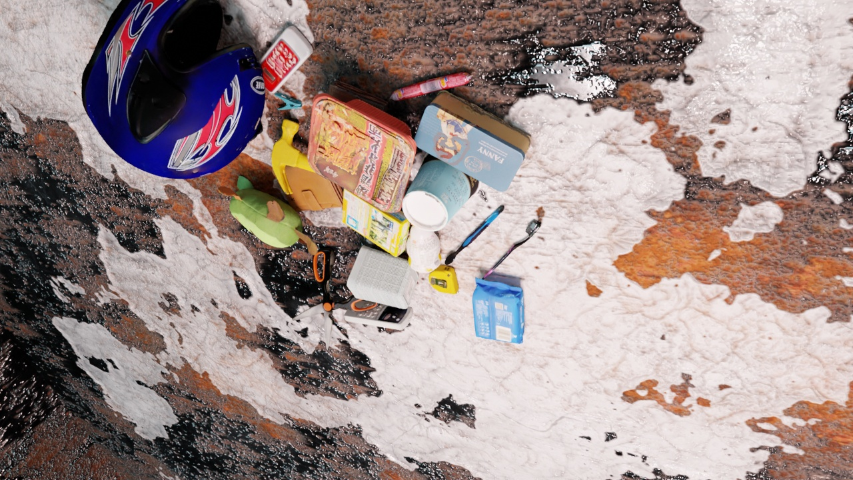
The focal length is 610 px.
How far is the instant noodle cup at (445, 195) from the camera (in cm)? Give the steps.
Edges: (454, 167), (420, 227)
Real span ≈ 11.3 cm
Apparent span = √((454 − 420)² + (227 − 167)²) = 69 px
Depth = focal length × real span / apparent span = 610 × 11.3 / 69 = 99.9 cm
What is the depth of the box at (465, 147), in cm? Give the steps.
Edges: (422, 114), (520, 166)
Real span ≈ 17.2 cm
Apparent span = √((520 − 422)² + (166 − 114)²) = 111 px
Depth = focal length × real span / apparent span = 610 × 17.2 / 111 = 94.5 cm
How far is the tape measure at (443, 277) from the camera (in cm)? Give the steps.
Edges: (428, 279), (457, 279)
Real span ≈ 5.5 cm
Apparent span = 457 − 428 = 29 px
Depth = focal length × real span / apparent span = 610 × 5.5 / 29 = 115.7 cm
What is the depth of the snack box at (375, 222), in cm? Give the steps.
Edges: (342, 200), (406, 242)
Real span ≈ 14.2 cm
Apparent span = √((406 − 342)² + (242 − 200)²) = 77 px
Depth = focal length × real span / apparent span = 610 × 14.2 / 77 = 112.5 cm
